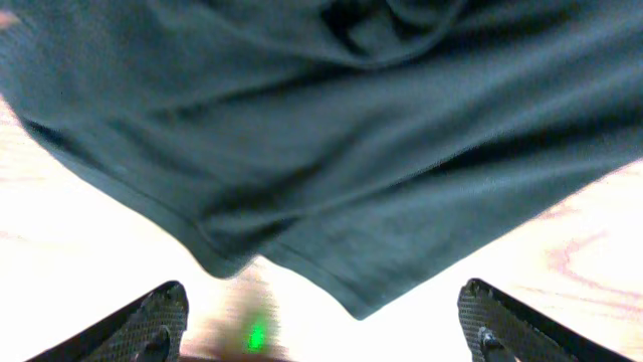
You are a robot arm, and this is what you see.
[request] Could you check if the surface at 347,328 is closer to the camera than 19 cm? Return a boolean.
[reply] False
[request] Camera distance of the surface at 290,210? A rough figure will do.
[reply] 23 cm
[request] Can you see whether the surface at 82,339 or the surface at 161,245 is farther from the camera?
[reply] The surface at 161,245
[request] What's the camera depth reading for the surface at 514,202? A rough figure will do.
[reply] 22 cm
[request] What's the camera depth reading for the surface at 248,186? A rough figure will do.
[reply] 22 cm
[request] Need depth of the surface at 381,78 from the camera. A rough figure will do.
[reply] 19 cm
